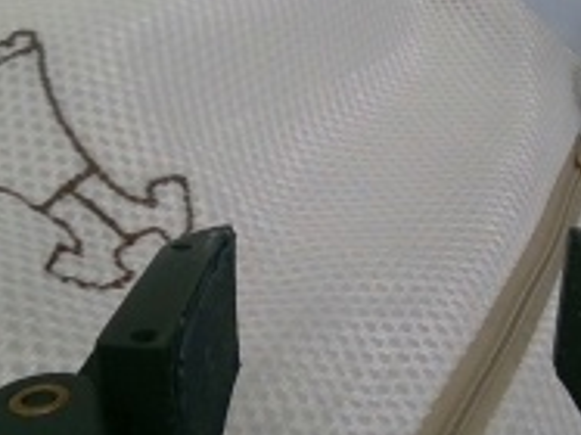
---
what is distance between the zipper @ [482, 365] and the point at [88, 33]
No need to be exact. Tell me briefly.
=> 153 millimetres
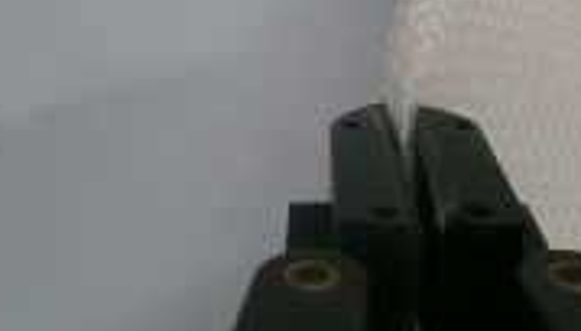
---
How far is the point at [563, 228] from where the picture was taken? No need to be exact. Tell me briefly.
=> Roughly 162 millimetres.
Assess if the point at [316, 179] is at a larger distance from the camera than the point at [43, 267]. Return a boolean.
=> True
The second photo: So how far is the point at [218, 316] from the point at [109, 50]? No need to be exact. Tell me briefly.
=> roughly 61 millimetres
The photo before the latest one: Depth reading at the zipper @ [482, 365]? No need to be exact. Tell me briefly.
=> I'd say 185 millimetres.
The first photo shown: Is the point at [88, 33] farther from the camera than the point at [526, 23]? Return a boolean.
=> False
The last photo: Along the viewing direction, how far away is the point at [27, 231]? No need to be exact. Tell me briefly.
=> Estimated at 135 millimetres.
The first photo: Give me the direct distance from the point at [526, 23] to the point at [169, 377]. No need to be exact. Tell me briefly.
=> Close to 254 millimetres.
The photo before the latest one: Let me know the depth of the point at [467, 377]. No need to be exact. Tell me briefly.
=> The depth is 181 millimetres.
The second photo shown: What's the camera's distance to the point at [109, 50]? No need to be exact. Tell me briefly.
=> Around 152 millimetres.
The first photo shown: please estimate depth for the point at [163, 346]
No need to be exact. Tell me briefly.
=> Depth: 76 millimetres.
